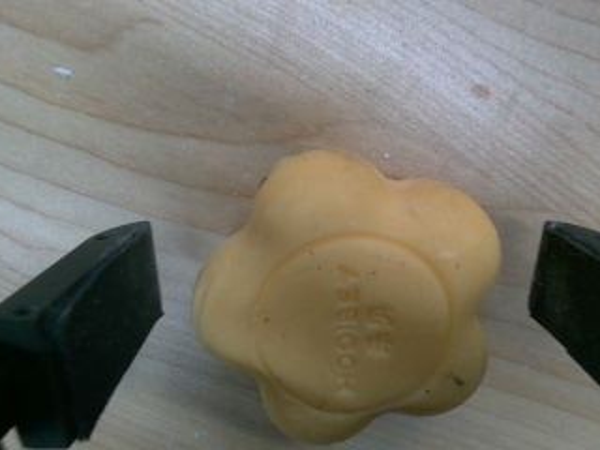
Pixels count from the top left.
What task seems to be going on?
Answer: Grasping or releasing an object
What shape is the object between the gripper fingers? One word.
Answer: Flower
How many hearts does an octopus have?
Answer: An octopus has three hearts.
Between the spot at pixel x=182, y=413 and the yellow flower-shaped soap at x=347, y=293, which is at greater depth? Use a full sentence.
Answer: Comparing the yellow flower-shaped soap at x=347, y=293 and the spot at pixel x=182, y=413, the more distant object is the spot at pixel x=182, y=413.
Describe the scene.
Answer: A yellow-orange object with rounded lobes and raised lettering on its round center rests on a light wooden surface. Dark gripper fingers are visible at the left and right edges of the photo.
